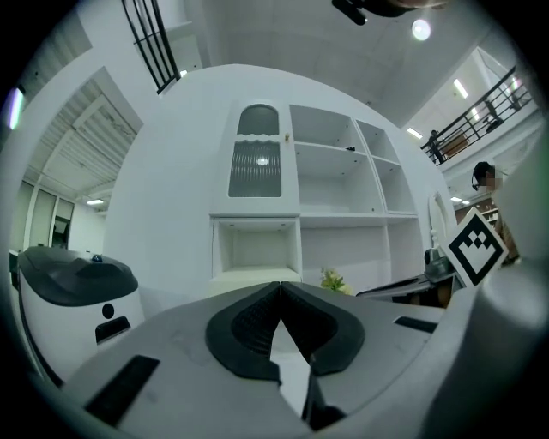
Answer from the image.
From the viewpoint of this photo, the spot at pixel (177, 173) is 26.2in away.
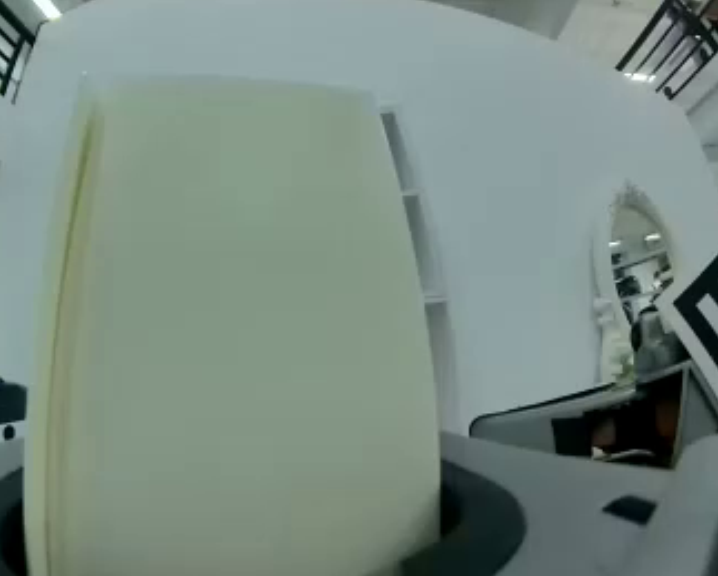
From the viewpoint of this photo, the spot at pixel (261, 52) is 52.4in away.
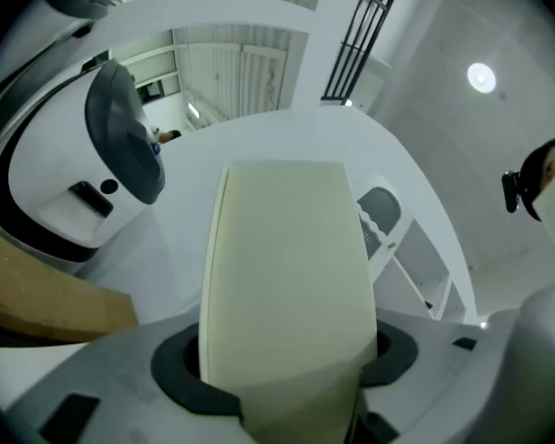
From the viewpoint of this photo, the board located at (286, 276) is 2.9in away.
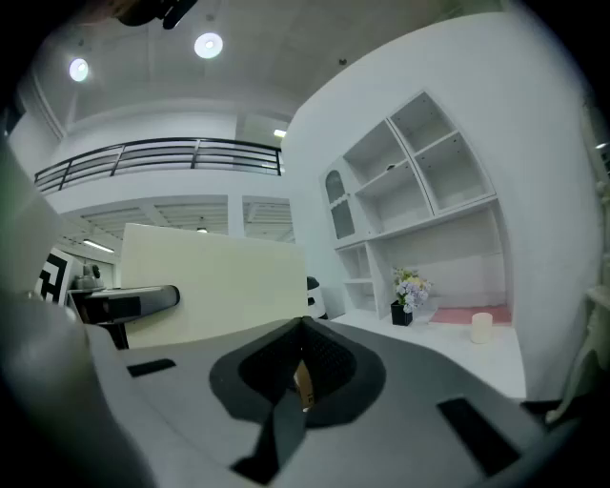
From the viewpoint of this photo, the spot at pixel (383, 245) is 36.4in away.
